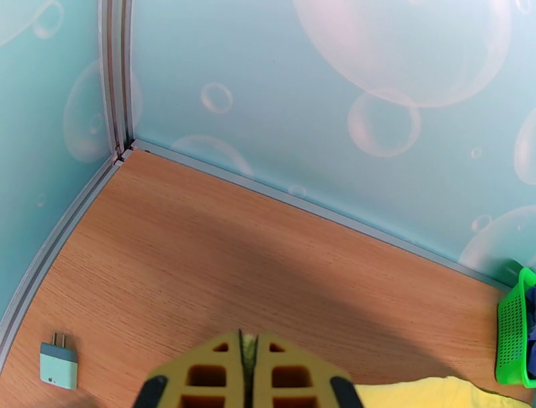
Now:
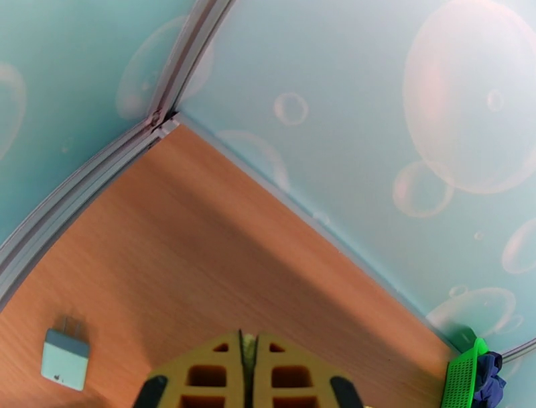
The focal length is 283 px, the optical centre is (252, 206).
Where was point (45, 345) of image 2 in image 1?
[41, 355]
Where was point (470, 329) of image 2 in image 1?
[512, 260]
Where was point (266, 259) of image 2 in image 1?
[230, 246]
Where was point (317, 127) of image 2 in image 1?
[248, 104]
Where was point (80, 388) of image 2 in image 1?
[71, 388]
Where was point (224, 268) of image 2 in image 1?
[186, 265]
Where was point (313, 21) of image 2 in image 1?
[196, 12]
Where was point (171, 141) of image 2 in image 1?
[126, 167]
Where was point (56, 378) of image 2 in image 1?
[50, 380]
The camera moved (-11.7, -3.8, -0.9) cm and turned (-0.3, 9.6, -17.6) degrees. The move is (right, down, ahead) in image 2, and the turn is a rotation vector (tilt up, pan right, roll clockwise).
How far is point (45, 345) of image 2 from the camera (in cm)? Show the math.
Same point in image 1: (41, 355)
Lens distortion: too large to triangulate
Depth ≈ 15.6 cm
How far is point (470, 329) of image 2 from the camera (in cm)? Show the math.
Same point in image 1: (512, 260)
Lens distortion: too large to triangulate
Depth ≈ 50.9 cm
